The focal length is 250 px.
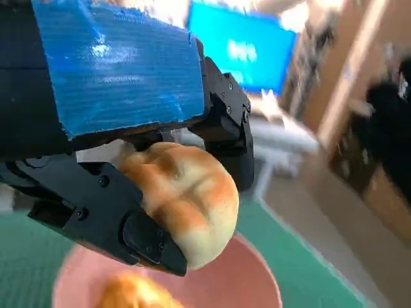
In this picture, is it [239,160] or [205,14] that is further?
[205,14]

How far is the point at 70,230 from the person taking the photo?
77 mm

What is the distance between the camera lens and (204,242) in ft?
0.369

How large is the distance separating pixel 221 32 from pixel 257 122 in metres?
0.461

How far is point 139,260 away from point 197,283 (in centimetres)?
22.9

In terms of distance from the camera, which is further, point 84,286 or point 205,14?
point 205,14

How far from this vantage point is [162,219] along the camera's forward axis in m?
0.110

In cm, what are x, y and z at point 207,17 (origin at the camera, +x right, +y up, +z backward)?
(1.1, 63.4, -114.8)

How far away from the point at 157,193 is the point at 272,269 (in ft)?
1.141

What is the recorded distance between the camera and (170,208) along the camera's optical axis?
0.363 ft

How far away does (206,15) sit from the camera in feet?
3.756

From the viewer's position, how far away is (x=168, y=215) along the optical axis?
11.0 cm

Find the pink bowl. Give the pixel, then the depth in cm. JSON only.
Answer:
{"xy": [243, 282], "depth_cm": 28.1}

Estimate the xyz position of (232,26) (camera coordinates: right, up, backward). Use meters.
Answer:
(0.133, 0.609, -1.182)

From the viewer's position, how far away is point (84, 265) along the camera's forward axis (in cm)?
23.8

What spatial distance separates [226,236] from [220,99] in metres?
0.065

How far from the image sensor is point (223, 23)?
3.833 feet
